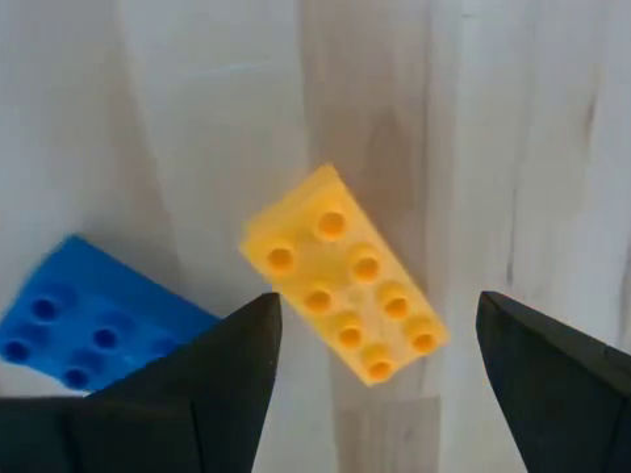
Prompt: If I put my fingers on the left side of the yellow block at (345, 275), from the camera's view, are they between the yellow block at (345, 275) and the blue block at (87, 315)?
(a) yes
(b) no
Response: (a) yes

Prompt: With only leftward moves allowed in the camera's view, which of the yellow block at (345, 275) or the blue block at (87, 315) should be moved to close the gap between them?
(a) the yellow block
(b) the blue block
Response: (a) the yellow block

